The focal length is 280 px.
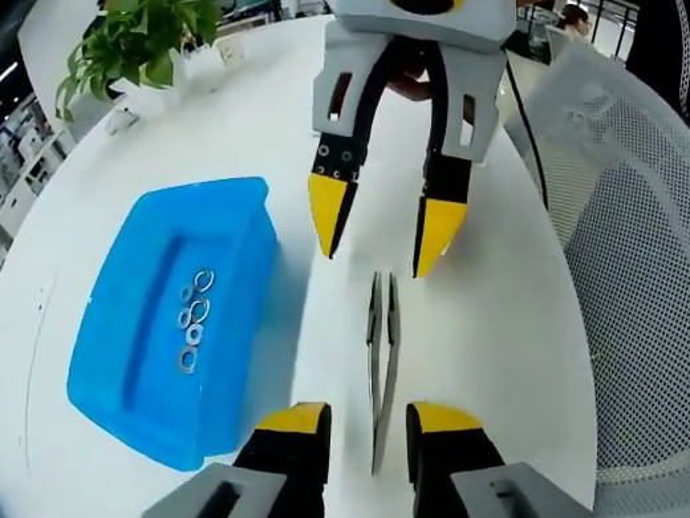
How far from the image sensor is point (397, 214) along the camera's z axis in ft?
0.687

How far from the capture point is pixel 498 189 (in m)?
0.219

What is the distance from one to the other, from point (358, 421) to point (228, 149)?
0.305 metres

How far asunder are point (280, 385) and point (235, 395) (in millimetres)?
27

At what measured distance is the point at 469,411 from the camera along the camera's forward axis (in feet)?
0.417

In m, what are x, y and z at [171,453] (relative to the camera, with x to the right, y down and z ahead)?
(-0.077, 0.080, 0.081)

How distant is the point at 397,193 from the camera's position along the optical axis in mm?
222

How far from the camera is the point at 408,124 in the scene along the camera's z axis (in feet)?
0.937

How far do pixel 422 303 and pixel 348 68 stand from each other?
0.140 metres

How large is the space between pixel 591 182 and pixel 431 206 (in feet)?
0.732

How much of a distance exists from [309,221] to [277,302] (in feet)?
0.226

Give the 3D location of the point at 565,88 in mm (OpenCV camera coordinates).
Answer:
(238, -199, 195)

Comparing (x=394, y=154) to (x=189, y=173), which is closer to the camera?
(x=394, y=154)

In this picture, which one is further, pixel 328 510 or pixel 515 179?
pixel 515 179

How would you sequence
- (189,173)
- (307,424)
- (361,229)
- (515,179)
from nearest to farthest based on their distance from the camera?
(307,424)
(361,229)
(515,179)
(189,173)

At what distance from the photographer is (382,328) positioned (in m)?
0.161

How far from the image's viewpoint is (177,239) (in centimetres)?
21.3

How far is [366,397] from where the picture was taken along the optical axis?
13.9cm

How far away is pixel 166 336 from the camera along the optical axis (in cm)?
16.6

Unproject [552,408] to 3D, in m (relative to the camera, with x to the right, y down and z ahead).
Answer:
(0.124, 0.089, 0.117)

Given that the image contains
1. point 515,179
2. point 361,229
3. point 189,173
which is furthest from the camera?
point 189,173

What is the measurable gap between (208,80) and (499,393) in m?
0.755

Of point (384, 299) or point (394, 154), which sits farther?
point (394, 154)
